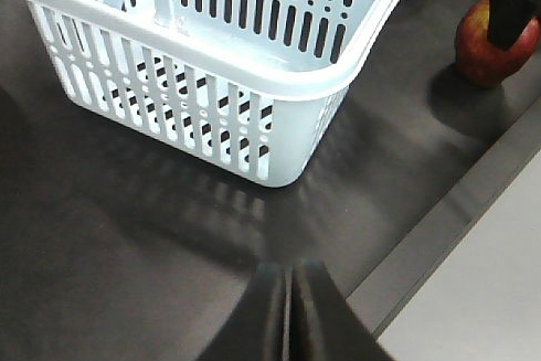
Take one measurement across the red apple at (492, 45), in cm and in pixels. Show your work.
Physical size ~ 6.9 cm
Endpoints: (456, 31), (527, 59)
Size in the image = sqrt((527 - 456)**2 + (59 - 31)**2) = 76 px
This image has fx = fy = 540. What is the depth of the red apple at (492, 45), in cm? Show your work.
Depth = focal length * physical size / size in the image = 540 * 6.9 / 76 = 49.0 cm
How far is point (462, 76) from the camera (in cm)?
56.3
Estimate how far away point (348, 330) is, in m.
0.087
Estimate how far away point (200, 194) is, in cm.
44.5
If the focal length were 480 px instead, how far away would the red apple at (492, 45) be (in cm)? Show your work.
Depth = focal length * physical size / size in the image = 480 * 6.9 / 76 = 43.6 cm
